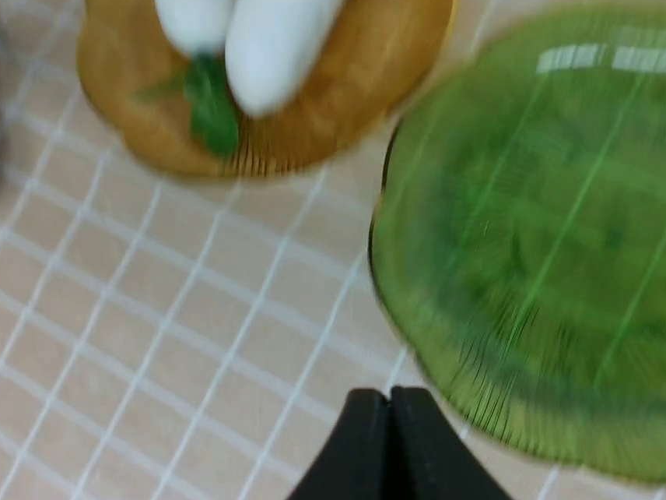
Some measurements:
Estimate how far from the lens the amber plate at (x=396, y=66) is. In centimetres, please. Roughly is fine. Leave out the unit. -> 42
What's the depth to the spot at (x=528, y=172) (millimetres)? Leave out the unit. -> 388
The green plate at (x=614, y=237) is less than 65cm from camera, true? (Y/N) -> Y
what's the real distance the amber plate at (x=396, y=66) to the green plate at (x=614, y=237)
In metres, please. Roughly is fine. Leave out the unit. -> 0.16
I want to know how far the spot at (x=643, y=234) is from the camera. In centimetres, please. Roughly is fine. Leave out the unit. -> 36
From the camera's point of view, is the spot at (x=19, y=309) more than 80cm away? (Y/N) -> N
